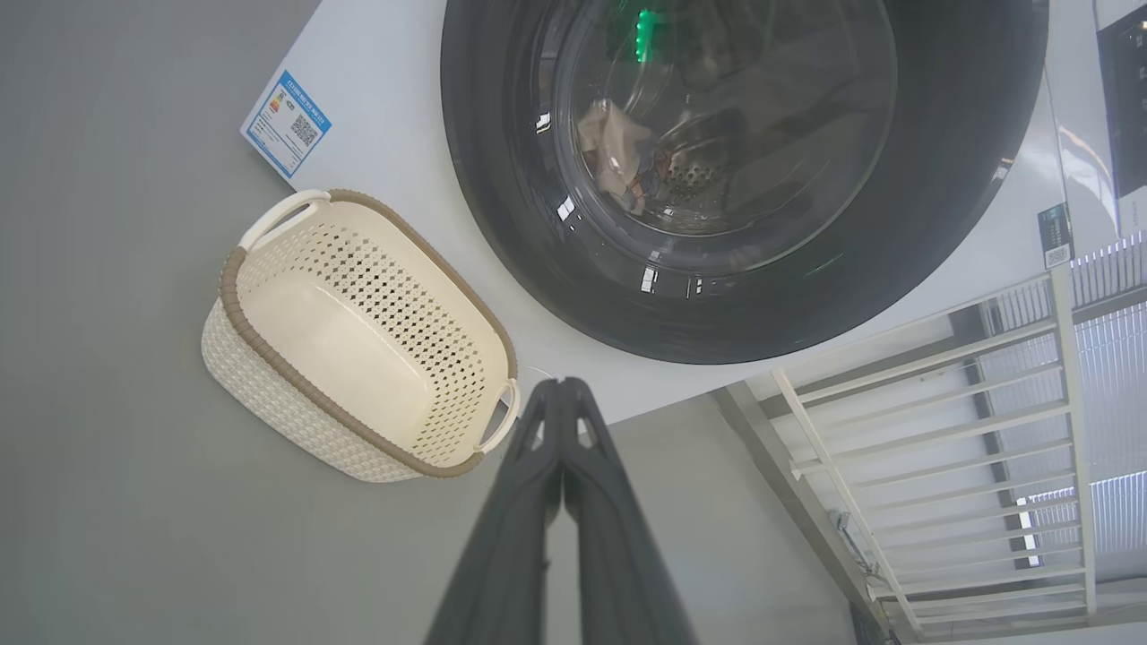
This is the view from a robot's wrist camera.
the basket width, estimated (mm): 271
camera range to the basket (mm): 517
